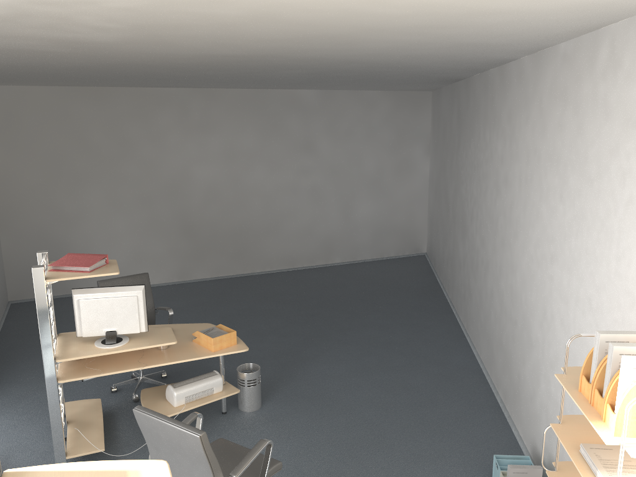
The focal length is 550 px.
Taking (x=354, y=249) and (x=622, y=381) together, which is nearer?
(x=622, y=381)

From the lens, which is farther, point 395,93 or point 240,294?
point 395,93

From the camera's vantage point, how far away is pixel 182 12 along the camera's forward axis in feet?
8.05

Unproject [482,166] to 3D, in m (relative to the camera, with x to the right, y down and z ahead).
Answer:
(1.74, -0.76, 5.80)

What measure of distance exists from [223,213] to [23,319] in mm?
3191

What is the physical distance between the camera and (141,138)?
809 cm

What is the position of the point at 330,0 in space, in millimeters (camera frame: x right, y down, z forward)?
(52, -969, 2246)

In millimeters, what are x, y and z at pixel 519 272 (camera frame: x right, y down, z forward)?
(1636, 280, 4472)

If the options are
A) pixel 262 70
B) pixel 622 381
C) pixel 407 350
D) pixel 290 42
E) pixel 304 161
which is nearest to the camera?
pixel 622 381

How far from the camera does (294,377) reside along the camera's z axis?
18.0 ft

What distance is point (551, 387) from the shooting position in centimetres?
373

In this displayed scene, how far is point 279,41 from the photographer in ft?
11.2

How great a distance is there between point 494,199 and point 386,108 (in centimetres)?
468

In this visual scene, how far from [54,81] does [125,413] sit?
4095 mm

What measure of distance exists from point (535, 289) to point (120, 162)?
6.17 m

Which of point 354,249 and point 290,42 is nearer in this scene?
point 290,42

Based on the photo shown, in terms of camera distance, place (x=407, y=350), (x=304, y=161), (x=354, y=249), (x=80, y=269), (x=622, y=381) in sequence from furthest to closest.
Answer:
(x=354, y=249)
(x=304, y=161)
(x=407, y=350)
(x=80, y=269)
(x=622, y=381)

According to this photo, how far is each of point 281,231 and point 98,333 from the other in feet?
17.3

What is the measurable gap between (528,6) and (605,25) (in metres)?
0.81

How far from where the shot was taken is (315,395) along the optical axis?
514cm

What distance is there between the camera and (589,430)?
250 centimetres

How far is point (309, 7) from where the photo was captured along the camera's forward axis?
2381 millimetres

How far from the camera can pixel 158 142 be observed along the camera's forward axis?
819 cm
